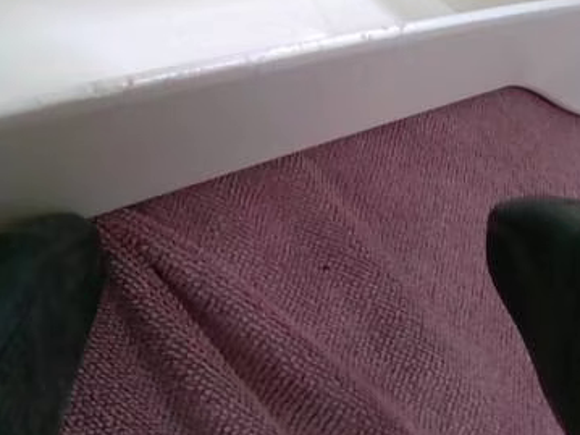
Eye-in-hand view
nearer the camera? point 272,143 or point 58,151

point 58,151

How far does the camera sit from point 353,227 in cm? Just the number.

14.1

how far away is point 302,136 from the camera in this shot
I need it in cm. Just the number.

13.6

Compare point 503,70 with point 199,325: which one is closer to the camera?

point 199,325

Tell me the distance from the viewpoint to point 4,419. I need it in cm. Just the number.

6.4

